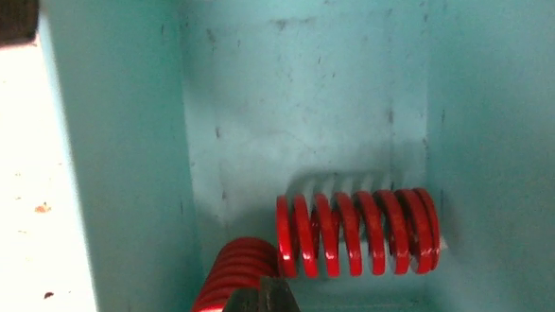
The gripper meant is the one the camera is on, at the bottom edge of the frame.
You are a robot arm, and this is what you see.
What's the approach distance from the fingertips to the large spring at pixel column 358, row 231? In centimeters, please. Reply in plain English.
3.0cm or so.
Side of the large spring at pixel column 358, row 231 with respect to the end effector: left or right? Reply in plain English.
I'm going with right.
